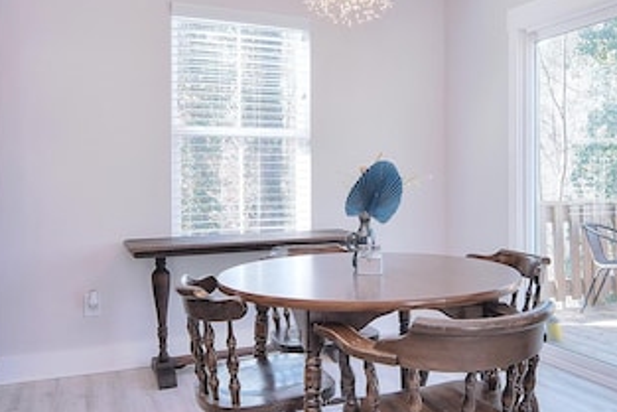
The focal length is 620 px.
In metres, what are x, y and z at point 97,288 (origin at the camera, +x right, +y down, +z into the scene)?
(-1.26, 0.49, 3.95)

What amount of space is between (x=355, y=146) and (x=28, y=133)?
211cm

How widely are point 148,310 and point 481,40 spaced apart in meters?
2.93

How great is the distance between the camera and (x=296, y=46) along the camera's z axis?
4.36 meters

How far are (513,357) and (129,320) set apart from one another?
9.83 feet

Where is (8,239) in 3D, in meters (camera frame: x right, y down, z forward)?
(-1.70, 0.18, 3.77)

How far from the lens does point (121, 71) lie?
3947 millimetres

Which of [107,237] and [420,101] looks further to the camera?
[420,101]

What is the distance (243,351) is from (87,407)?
1024 mm

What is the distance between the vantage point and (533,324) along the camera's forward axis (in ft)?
5.08

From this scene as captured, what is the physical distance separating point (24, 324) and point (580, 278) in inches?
130

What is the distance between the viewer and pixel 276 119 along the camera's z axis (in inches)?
170

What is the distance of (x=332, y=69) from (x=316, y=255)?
77.7 inches

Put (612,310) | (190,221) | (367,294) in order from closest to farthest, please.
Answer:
(367,294)
(612,310)
(190,221)

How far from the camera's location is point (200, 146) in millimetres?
4165

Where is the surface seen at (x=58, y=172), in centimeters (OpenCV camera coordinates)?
(-147, -21, 384)

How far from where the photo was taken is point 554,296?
12.9 feet

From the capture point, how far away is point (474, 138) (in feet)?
14.8

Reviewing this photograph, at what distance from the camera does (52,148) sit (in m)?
3.83

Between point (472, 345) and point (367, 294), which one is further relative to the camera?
point (367, 294)

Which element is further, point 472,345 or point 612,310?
point 612,310

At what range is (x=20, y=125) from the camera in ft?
12.3

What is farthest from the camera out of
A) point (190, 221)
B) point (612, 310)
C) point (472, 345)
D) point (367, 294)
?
point (190, 221)
